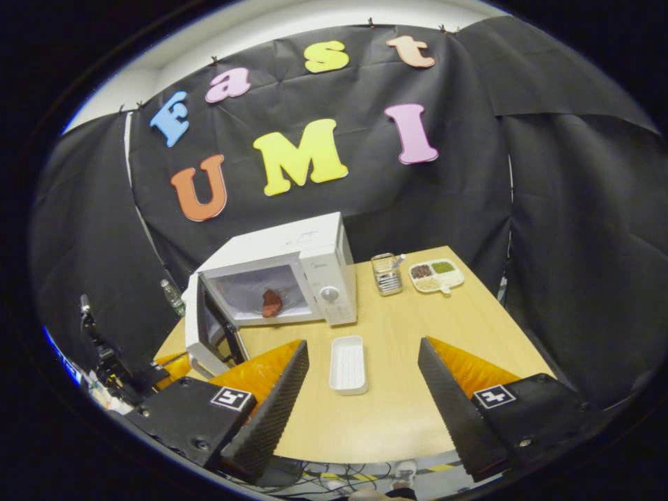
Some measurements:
Tell me the distance from the camera to the point at column 197, row 188. 89.6 cm
What depth would a depth sensor at the camera report for the point at column 504, row 218? 83.9 cm
Please report the distance between the lens and the point at column 303, row 332. 57.3 cm
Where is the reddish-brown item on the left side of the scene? Inside the open microwave.
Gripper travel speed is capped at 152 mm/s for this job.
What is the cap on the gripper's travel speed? 152 mm/s
Judge whether the spot at pixel column 271, row 303 lies more than 30 cm away from the camera. yes
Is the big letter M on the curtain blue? No, it's yellow.
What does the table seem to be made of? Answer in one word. Wood
